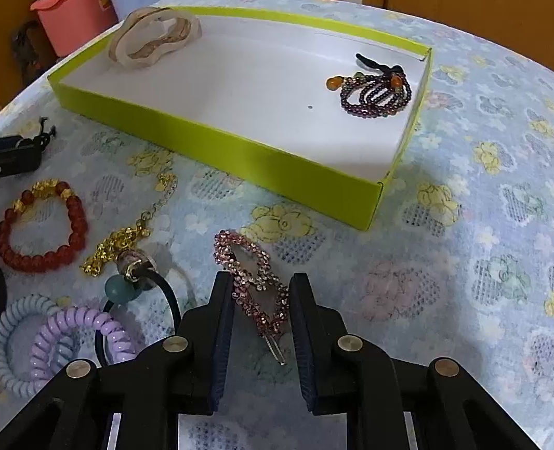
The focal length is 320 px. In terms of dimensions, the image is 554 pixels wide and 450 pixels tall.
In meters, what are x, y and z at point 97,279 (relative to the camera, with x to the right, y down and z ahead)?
(-0.086, 0.028, 0.135)

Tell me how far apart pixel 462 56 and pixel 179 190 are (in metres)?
0.289

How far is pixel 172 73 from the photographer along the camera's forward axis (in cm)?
23.3

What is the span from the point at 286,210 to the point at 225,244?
3.4 cm

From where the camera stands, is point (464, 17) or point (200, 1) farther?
point (464, 17)

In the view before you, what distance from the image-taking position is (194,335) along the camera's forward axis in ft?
0.264

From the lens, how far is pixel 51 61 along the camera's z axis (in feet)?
2.229

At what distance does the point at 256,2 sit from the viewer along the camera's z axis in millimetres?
332

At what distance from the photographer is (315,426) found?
0.100 meters

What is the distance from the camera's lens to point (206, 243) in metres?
0.145

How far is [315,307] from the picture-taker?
3.67 inches

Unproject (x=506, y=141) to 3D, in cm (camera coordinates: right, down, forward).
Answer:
(16.3, -5.5, 17.6)

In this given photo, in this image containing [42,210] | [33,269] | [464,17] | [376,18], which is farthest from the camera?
[464,17]

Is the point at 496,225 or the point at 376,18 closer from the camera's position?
the point at 496,225

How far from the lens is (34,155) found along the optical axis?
0.175m

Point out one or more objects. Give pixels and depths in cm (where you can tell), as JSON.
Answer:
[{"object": "purple bead bracelet", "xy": [376, 90]}, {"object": "pink rhinestone hair clip", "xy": [256, 281], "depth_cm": 12.8}, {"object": "flowered blue cloth", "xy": [495, 270], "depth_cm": 12.8}, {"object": "red bead bracelet", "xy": [45, 228]}, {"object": "lime-green tray", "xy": [262, 159], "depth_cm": 14.0}]

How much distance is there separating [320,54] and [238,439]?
10.25 inches

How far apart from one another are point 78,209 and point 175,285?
7.6 centimetres
